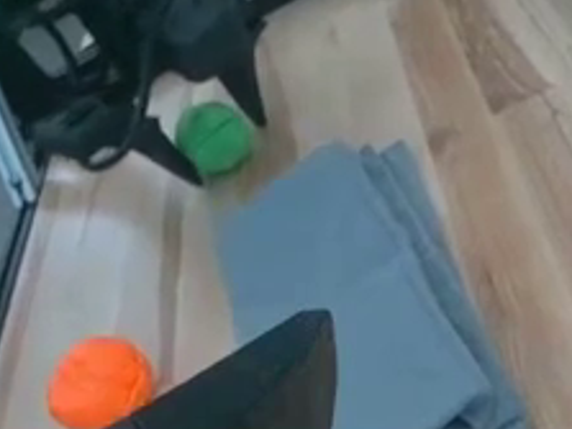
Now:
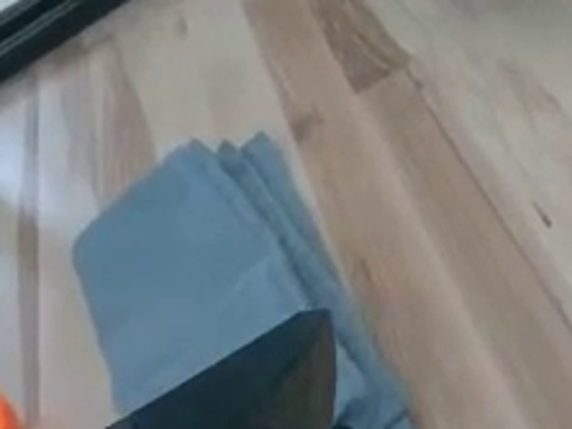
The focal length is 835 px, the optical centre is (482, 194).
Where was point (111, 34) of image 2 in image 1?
[265, 37]
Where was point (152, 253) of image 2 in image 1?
[292, 240]
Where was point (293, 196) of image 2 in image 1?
[426, 203]
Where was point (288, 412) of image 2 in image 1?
on the gripper
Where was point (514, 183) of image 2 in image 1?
out of view
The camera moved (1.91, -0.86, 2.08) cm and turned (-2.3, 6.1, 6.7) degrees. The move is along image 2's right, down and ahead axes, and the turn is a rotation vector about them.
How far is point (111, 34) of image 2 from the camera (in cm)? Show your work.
Same point in image 1: (265, 37)
Lens distortion: small
With the camera's turn undone = (265, 37) rotated by (2.3, -6.1, -6.7) degrees = (145, 29)
Disparity in x = 145 - 111 = 34 px
Pixels from centre = 145 - 482 = -337 px
Depth = (focal length * move right - pixels from centre * move ahead) / disparity = (835 * 1.91 - (-337) * 2.08) / 34 = (1594.85 - (-700.96)) / 34 = 2295.81 / 34 = 67.5 cm
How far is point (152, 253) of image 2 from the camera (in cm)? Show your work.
Same point in image 1: (292, 240)
Lens distortion: small
With the camera's turn undone = (292, 240) rotated by (2.3, -6.1, -6.7) degrees = (201, 235)
Disparity in x = 201 - 152 = 49 px
Pixels from centre = 201 - 482 = -281 px
Depth = (focal length * move right - pixels from centre * move ahead) / disparity = (835 * 1.91 - (-281) * 2.08) / 49 = (1594.85 - (-584.48)) / 49 = 2179.33 / 49 = 44.5 cm
